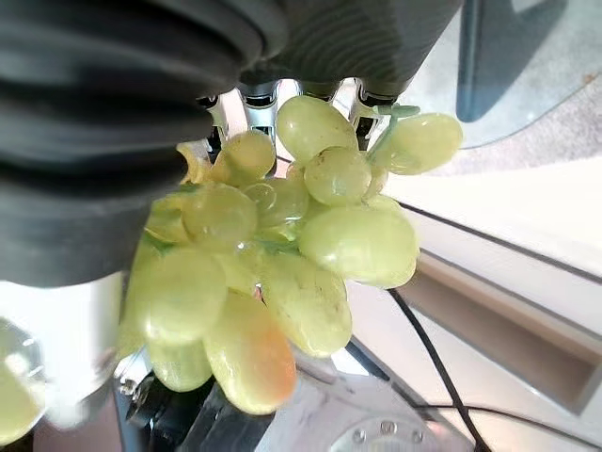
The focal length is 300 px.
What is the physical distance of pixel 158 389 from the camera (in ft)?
0.408

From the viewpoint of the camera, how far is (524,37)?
0.425 metres

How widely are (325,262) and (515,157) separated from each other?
120.7cm

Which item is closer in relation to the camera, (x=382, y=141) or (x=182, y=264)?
(x=182, y=264)

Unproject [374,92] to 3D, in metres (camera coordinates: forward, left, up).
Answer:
(0.113, -0.033, 0.057)

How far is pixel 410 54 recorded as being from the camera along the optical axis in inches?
3.22

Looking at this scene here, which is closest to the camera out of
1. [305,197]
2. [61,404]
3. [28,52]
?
[28,52]

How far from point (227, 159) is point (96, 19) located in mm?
75

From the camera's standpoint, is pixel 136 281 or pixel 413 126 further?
pixel 413 126

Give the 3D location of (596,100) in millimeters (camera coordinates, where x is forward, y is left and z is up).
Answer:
(715, -762, 353)

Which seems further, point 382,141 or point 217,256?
point 382,141

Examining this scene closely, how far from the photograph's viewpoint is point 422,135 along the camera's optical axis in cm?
10.4

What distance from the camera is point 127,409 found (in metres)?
0.116

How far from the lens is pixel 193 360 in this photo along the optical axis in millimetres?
88

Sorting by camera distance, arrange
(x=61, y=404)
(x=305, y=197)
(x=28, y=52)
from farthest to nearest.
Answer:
(x=305, y=197) > (x=61, y=404) > (x=28, y=52)

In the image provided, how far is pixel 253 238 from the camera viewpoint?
0.091m

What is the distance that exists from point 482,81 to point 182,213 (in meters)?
0.637

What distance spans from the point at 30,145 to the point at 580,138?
1.172 meters

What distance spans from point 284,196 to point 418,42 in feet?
0.179

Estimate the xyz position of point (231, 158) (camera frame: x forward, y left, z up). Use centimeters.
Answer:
(11.3, 2.2, 3.2)

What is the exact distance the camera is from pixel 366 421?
133mm

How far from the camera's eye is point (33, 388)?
0.231 ft

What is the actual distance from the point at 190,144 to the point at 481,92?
2.092 feet
